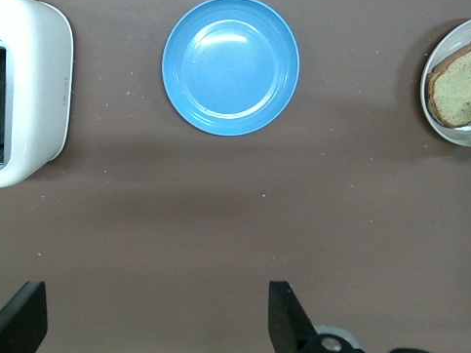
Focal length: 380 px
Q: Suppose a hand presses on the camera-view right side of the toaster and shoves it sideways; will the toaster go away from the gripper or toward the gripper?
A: Away from the gripper.
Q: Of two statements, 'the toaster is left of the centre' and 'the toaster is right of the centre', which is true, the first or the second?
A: The first.
